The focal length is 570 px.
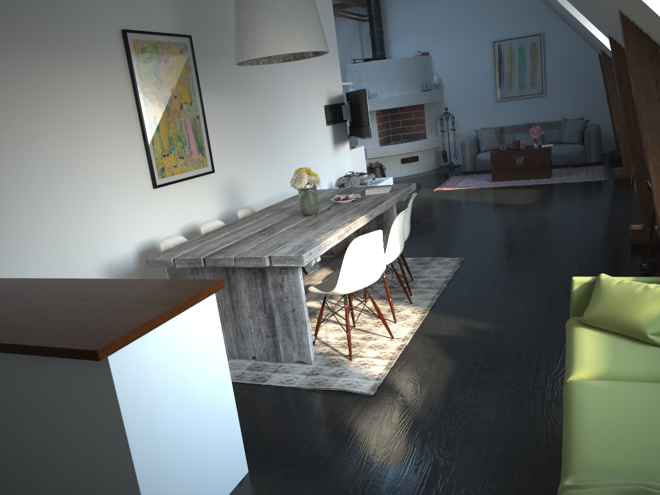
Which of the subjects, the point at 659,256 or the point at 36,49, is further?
the point at 659,256

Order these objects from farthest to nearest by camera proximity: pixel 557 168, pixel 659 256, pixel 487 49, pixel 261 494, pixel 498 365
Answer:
1. pixel 487 49
2. pixel 557 168
3. pixel 659 256
4. pixel 498 365
5. pixel 261 494

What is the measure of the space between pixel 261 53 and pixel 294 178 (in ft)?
3.01

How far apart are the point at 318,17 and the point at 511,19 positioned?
843 cm

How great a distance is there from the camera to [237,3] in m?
3.98

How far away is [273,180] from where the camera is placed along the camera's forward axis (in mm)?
6178

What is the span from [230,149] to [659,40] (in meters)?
3.68

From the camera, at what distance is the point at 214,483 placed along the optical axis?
240 cm

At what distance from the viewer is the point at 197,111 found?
195 inches

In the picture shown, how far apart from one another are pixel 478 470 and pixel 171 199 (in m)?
3.24

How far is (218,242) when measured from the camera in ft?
12.6

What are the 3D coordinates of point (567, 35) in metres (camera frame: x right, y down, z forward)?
(4.50, -4.01, 10.83)

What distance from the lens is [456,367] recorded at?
11.0ft

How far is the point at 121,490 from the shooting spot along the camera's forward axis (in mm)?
2047

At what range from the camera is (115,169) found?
413cm

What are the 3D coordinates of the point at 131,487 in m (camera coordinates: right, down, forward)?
(-0.70, 0.85, 2.02)

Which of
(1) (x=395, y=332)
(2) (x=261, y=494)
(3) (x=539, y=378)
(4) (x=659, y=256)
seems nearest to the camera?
(2) (x=261, y=494)

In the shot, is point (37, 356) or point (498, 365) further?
point (498, 365)

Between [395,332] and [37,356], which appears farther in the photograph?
[395,332]

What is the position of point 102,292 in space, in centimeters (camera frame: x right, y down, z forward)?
(-99, 20, 249)

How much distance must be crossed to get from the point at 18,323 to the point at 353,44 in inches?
444

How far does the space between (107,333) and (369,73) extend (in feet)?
33.1

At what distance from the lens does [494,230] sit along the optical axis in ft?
20.9
